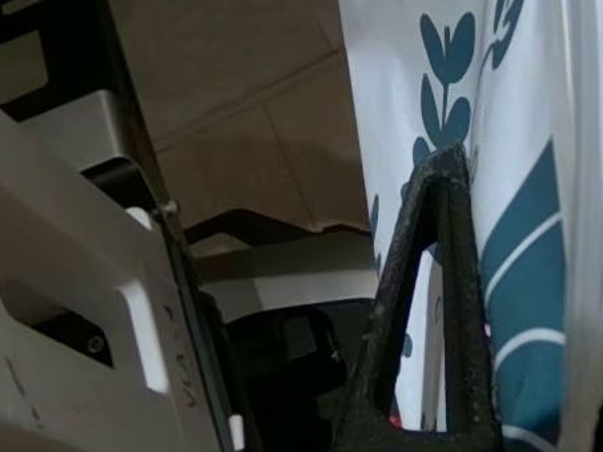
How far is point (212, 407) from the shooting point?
1.573 feet

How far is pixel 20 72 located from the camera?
0.592 m

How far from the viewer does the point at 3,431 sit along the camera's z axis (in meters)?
0.281

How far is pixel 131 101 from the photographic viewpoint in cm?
56.6

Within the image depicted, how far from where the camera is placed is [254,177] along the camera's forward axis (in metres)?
1.260

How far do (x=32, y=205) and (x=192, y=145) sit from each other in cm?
96.5

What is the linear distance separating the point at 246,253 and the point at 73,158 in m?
0.403

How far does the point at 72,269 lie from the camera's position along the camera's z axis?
0.416 metres

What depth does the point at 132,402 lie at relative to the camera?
382 mm

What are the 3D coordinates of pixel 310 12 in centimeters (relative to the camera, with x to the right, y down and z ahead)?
(2.0, -33.3, 133.2)

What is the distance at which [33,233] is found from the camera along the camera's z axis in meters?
0.377

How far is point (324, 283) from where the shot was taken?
0.869 m

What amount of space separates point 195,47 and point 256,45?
10.9 centimetres

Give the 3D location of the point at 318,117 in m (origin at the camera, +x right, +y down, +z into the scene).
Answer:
(0.031, -0.160, 1.256)

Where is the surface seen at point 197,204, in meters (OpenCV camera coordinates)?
(-0.145, -0.034, 1.281)
